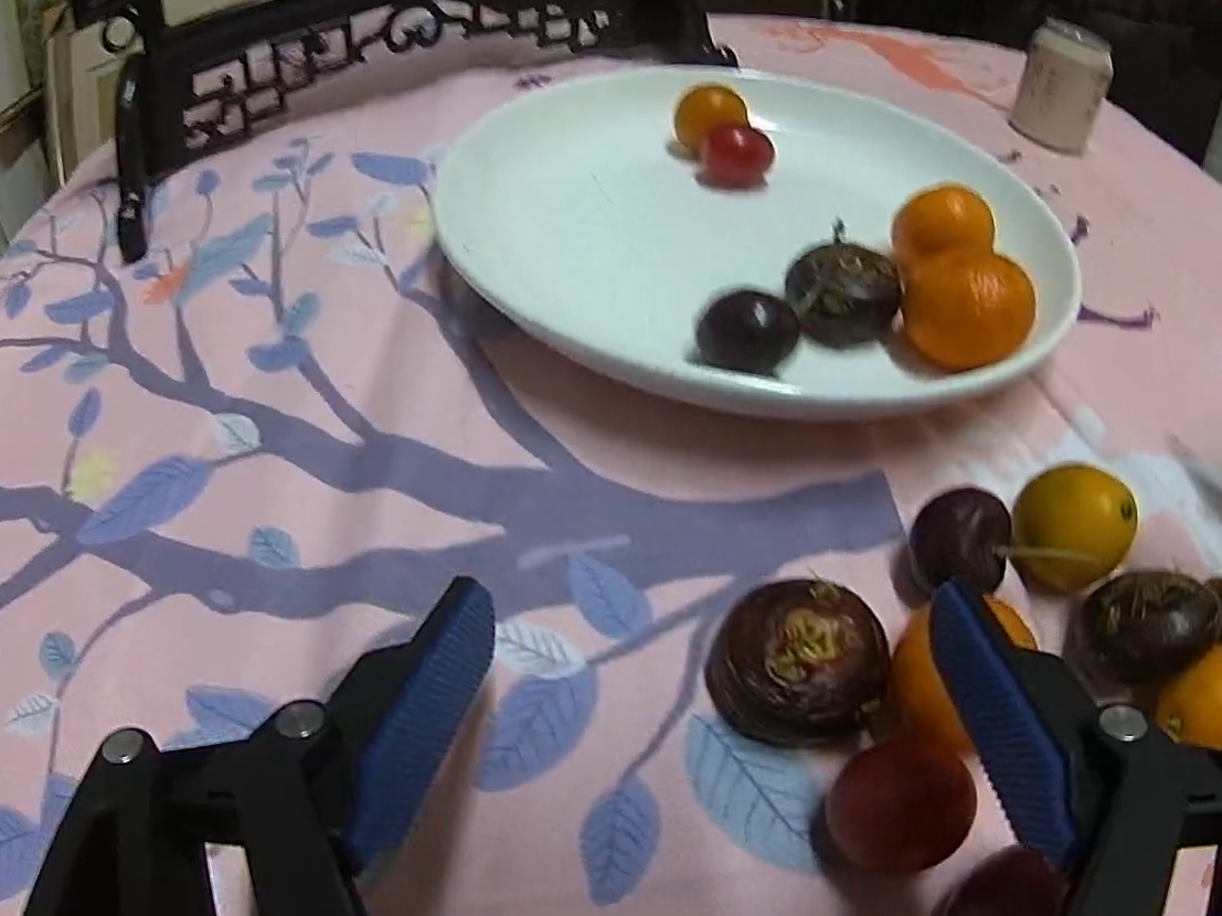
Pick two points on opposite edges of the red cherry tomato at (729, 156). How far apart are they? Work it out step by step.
Real span ~ 3.2 cm
Edges: (702, 156), (774, 156)
Span in the image = 774 - 702 = 72 px
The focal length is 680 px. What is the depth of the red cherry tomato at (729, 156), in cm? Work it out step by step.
Distance from the camera = focal length * real span / span in the image = 680 * 3.2 / 72 = 30.2 cm
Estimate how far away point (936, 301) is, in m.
0.202
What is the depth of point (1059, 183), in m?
0.377
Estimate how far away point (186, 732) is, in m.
0.114
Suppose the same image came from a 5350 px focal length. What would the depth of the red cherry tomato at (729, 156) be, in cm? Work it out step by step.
Distance from the camera = focal length * real span / span in the image = 5350 * 3.2 / 72 = 237.8 cm
